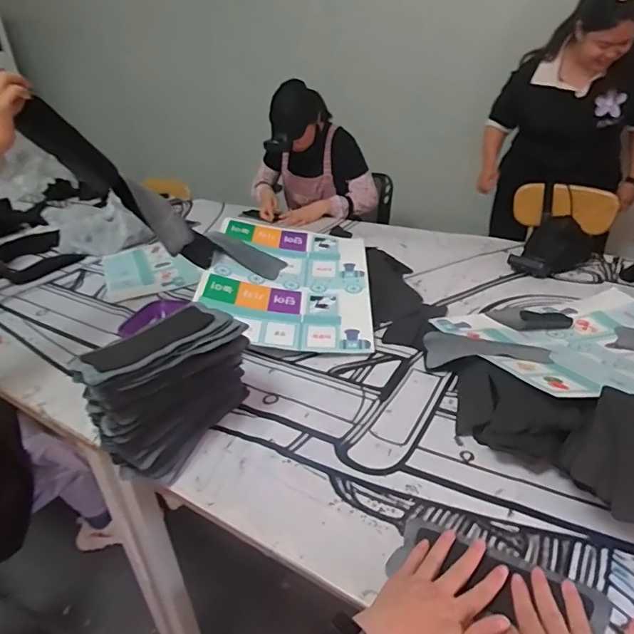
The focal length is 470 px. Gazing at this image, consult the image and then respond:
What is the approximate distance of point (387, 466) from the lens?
2.355 ft

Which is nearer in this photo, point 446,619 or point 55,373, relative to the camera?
point 446,619

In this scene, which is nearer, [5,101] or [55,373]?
[5,101]

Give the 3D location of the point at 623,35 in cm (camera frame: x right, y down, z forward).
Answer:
(103.2, -94.5, 159.0)

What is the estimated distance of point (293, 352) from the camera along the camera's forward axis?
3.248ft

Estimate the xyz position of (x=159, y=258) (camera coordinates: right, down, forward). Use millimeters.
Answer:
(-532, -196, 1594)

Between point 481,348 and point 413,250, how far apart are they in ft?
2.19

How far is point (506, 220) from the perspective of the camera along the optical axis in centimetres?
222.3

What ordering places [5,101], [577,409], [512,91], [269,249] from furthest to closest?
1. [512,91]
2. [269,249]
3. [5,101]
4. [577,409]

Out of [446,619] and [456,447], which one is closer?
[446,619]

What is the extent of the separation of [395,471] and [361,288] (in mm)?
539

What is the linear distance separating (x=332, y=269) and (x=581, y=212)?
1.20 metres

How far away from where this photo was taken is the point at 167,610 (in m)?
1.00

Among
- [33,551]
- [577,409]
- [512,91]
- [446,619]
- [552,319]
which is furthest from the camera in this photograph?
[512,91]

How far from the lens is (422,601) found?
0.49 metres

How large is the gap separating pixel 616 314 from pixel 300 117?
3.963 ft

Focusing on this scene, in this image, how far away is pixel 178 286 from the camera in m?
1.40

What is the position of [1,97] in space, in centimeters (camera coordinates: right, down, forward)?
(-56.3, -39.3, 84.5)

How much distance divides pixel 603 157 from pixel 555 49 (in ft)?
1.65

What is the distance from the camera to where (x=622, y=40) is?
1.60 metres

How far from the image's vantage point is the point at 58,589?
5.194ft

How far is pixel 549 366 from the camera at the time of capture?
2.623ft

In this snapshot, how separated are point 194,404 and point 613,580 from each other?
0.61 meters
